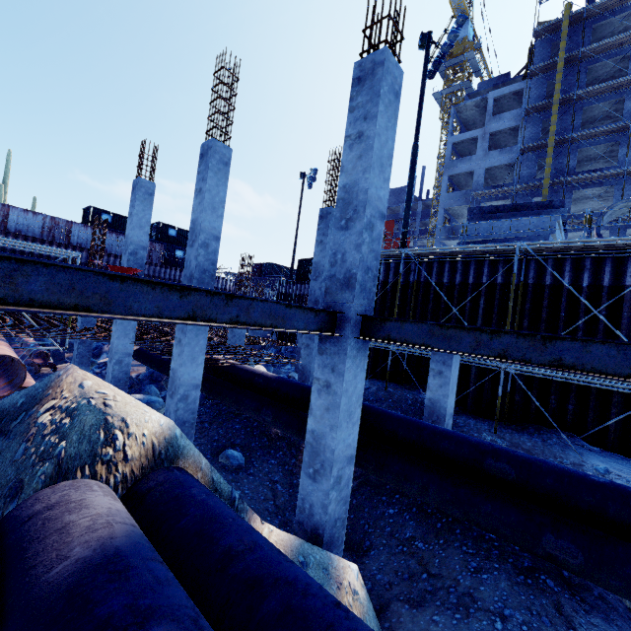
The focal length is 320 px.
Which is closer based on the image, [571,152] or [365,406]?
[365,406]

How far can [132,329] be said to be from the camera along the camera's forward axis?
1172 cm

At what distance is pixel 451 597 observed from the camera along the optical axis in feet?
15.8

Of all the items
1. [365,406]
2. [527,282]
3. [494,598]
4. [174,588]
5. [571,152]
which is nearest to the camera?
[174,588]

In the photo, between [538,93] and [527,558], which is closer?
[527,558]

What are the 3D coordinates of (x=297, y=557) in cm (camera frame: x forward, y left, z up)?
(424, 25, -325)

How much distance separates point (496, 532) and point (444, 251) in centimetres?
991

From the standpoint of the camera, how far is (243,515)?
14.3ft

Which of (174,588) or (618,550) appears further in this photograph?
(618,550)

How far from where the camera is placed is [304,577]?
2.51 metres

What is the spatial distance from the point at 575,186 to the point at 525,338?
120 ft

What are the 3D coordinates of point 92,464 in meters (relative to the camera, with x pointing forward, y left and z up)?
(3.55, 2.51, -1.68)

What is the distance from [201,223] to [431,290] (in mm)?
9743

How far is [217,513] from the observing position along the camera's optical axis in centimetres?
310

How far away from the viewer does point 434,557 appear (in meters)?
5.61

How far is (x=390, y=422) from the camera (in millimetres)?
6785

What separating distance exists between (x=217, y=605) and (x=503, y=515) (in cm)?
470

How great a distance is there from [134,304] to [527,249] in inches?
483

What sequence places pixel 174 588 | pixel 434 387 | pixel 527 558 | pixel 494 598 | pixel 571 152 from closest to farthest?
pixel 174 588
pixel 494 598
pixel 527 558
pixel 434 387
pixel 571 152

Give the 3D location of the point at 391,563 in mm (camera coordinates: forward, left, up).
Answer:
(5840, -1414, -4590)

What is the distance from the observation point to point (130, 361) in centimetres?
1177

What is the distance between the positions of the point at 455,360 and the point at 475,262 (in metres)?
5.75

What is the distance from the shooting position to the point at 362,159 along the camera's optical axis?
16.2 feet
